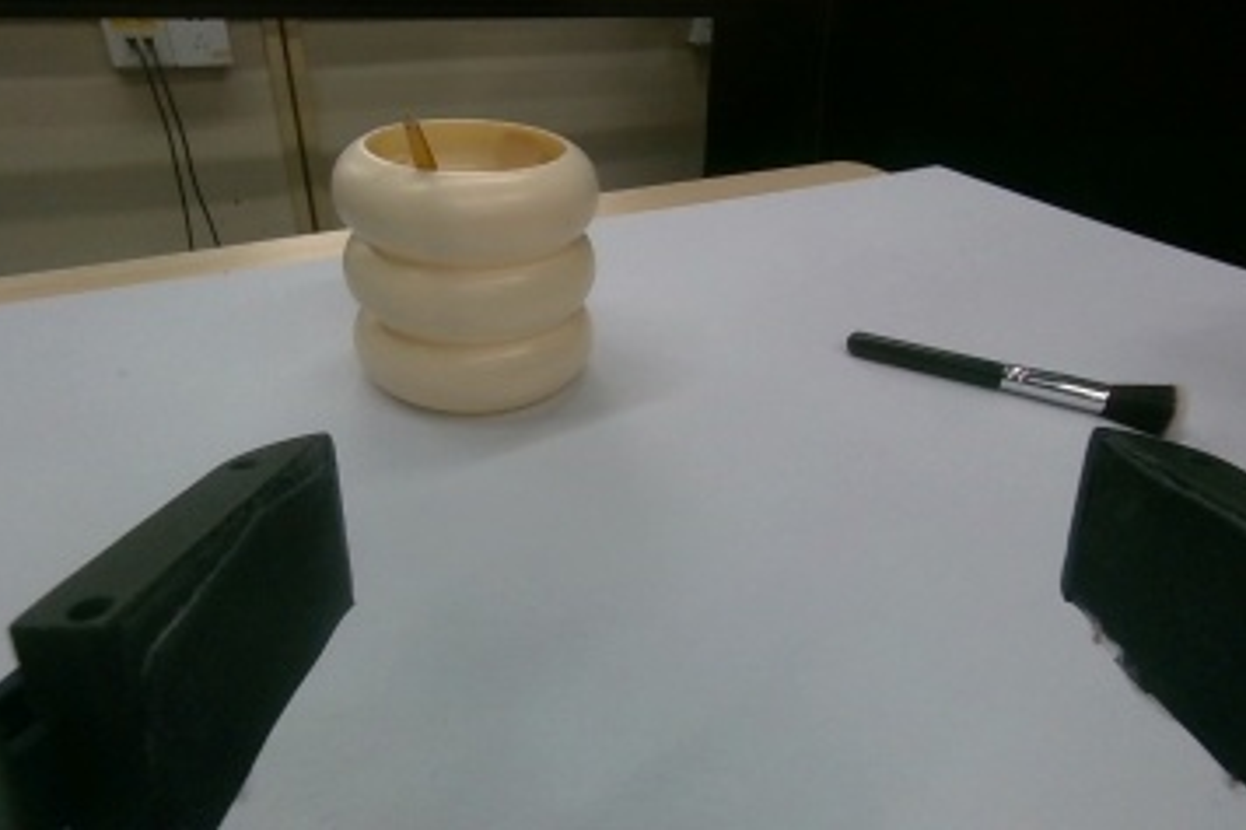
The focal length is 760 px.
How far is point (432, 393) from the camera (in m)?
0.300
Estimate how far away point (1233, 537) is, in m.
0.067
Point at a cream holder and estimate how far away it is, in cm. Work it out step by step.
Position in the image: (467, 260)
Opposite edges: (344, 266), (593, 266)
Apparent size = 593 − 344 = 249 px
True size ≈ 9.6 cm
Distance from the camera = focal length × true size / apparent size = 760 × 9.6 / 249 = 29.3 cm
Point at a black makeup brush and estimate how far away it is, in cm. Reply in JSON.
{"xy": [1139, 404], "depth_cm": 33.7}
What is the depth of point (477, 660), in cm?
21.5
